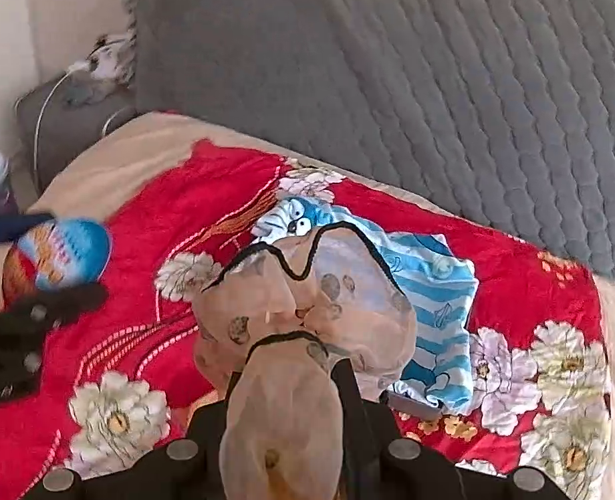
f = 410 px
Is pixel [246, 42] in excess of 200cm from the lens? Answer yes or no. no
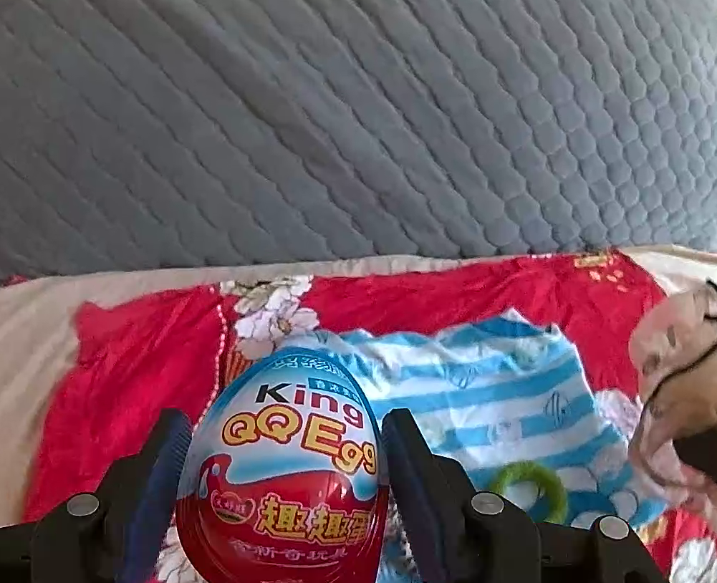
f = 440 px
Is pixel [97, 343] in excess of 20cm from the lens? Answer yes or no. yes
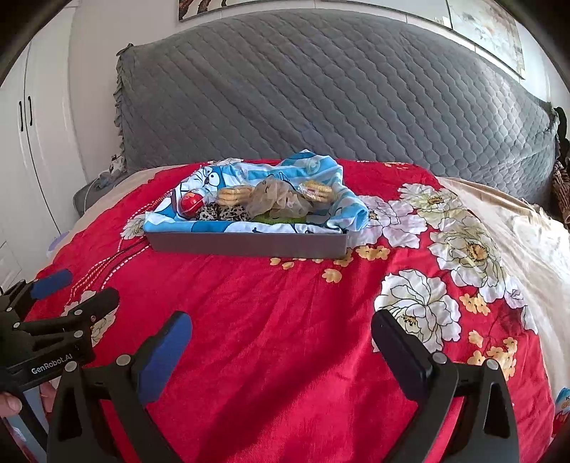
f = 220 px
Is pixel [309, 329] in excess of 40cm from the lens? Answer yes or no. no
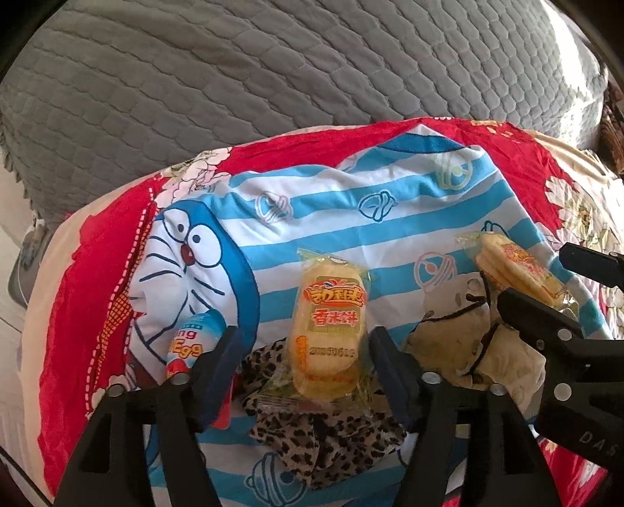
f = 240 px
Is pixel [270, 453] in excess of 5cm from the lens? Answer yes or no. yes
